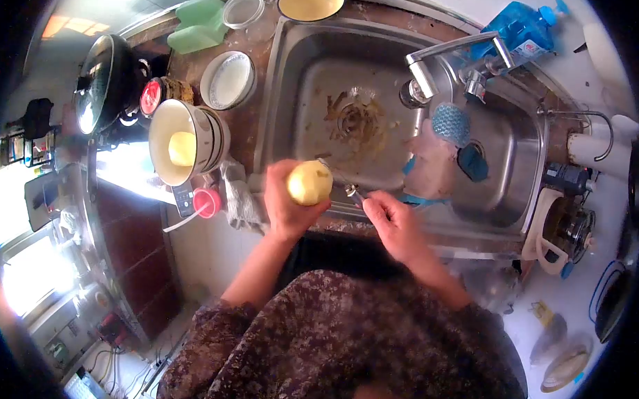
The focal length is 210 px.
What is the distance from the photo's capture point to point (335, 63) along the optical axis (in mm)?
490

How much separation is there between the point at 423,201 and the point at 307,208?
0.276 m

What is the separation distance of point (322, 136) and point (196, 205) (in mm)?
383

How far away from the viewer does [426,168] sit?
0.441 metres

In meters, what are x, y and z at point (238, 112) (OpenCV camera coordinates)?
(-0.177, -0.186, 0.410)

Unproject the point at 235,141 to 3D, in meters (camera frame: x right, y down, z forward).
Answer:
(-0.182, -0.124, 0.425)

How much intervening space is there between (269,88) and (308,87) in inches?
6.68

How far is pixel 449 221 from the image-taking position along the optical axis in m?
0.429

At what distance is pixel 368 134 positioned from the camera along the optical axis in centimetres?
57.3

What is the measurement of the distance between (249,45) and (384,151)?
45.0 centimetres

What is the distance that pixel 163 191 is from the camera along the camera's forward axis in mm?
492

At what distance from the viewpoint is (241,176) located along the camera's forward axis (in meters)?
0.411

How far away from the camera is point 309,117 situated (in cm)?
56.0

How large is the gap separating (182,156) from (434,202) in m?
0.513

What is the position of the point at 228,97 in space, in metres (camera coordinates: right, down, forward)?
(-0.179, -0.196, 0.354)

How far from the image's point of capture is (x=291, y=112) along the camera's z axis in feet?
1.782

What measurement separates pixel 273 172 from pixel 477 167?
0.627 meters

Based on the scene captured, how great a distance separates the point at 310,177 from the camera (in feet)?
0.890
